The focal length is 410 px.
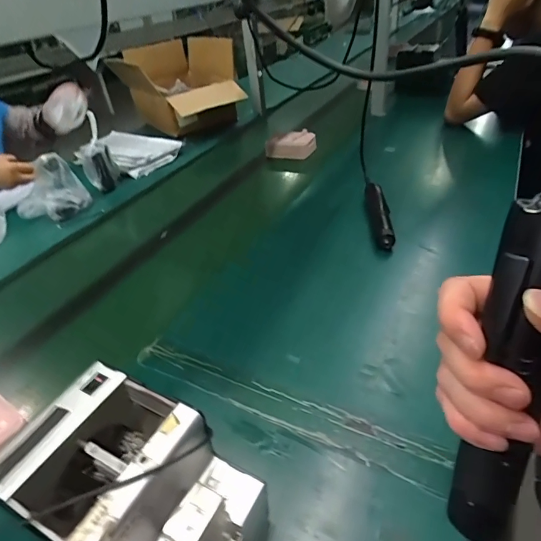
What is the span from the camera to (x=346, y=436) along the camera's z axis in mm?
466

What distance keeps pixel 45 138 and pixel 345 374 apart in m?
1.282

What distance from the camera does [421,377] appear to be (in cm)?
50.8

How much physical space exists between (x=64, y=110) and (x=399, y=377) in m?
1.119

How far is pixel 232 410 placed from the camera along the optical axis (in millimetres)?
503

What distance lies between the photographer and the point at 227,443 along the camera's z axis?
469 mm

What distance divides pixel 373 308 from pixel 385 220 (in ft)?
0.670

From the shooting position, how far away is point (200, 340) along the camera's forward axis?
77.0cm

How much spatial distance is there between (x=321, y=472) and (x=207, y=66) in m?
1.412

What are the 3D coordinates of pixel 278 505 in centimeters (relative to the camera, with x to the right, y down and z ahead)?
(0.8, 23.5, 41.3)

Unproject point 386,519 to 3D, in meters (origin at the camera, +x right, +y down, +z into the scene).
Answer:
(0.112, 0.241, 0.399)

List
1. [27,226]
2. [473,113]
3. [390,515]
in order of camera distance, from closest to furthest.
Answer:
[390,515] → [27,226] → [473,113]

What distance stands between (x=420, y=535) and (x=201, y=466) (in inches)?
8.45

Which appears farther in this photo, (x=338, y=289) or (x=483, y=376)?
(x=338, y=289)

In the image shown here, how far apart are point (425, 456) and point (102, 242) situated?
3.408ft

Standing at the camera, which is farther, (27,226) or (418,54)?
(418,54)

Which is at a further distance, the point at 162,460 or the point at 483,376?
the point at 162,460

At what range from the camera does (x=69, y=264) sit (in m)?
0.809

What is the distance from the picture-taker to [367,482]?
0.427 meters

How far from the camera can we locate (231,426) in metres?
0.487

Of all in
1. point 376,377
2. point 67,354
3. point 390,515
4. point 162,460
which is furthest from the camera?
point 67,354

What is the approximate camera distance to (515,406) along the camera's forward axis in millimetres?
203

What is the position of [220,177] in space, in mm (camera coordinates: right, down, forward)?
(-138, -257, 1135)
